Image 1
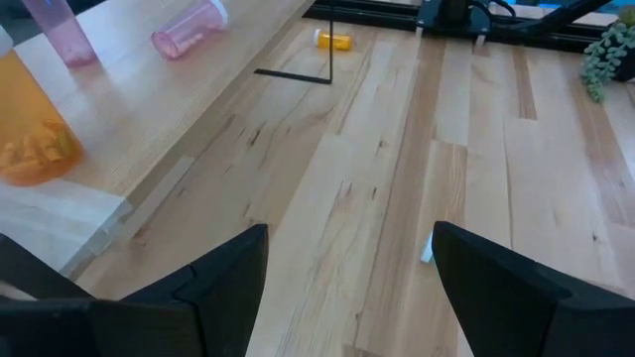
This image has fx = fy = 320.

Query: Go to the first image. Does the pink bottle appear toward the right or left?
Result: left
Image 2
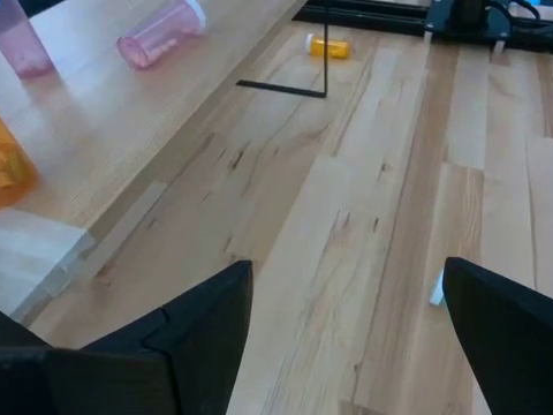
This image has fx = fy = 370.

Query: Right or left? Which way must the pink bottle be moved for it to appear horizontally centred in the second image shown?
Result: right
